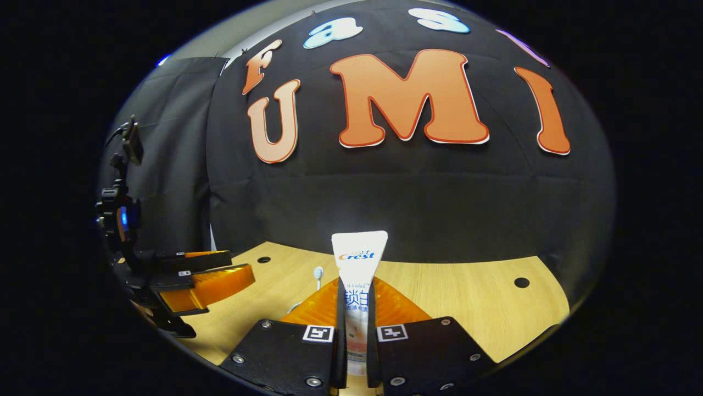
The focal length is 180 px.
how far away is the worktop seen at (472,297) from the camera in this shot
Depth: 308 millimetres.
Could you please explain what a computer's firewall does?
A firewall monitors network traffic and blocks connections that its rules don't allow.
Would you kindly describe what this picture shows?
This fisheye view shows a gripper with orange fingers holding a white Crest tube over a light wooden table, with another gripper at the left and large letters on a black backdrop.
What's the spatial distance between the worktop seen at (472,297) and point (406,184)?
Approximately 382 millimetres.
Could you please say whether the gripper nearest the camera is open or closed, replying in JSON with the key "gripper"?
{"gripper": "closed"}
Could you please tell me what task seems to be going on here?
A gripper appears to be picking up or handling a tube of toothpaste over a table.
